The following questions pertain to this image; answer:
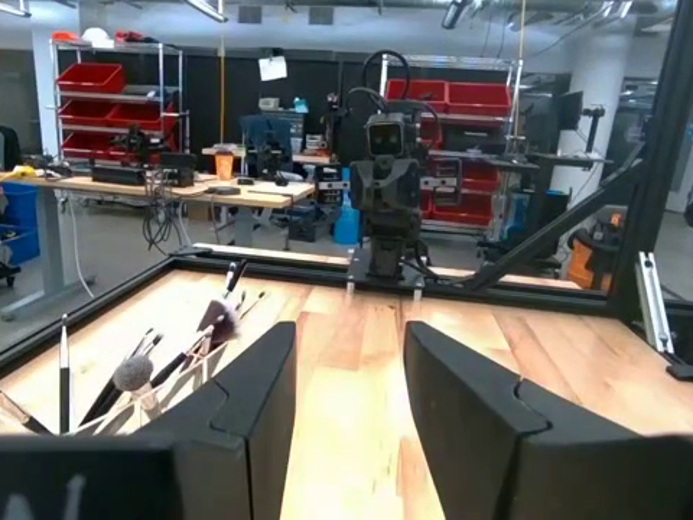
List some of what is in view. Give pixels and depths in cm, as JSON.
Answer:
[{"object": "brushes", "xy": [132, 376], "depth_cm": 27.1}]

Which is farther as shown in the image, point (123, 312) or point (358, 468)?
point (123, 312)

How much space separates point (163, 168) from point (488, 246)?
2733mm

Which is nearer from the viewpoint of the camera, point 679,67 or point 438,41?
point 679,67

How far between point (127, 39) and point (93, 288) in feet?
9.76

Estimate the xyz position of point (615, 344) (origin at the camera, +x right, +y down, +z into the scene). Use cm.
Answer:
(35.9, 11.3, 65.2)

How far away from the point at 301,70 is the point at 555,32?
2391 mm

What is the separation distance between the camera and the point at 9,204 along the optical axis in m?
2.83

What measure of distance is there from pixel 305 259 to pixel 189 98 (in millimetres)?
4381

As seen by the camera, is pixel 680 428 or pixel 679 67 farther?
pixel 679 67

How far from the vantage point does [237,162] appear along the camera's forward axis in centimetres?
282.3

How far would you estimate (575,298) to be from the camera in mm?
775

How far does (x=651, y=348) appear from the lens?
64.8cm

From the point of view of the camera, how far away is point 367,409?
446 mm

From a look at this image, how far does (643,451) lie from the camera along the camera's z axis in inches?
1.63

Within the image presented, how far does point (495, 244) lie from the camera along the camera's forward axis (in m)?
3.96

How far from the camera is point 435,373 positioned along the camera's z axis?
0.09m

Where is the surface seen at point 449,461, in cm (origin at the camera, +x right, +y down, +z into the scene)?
(1.7, 3.5, 8.1)
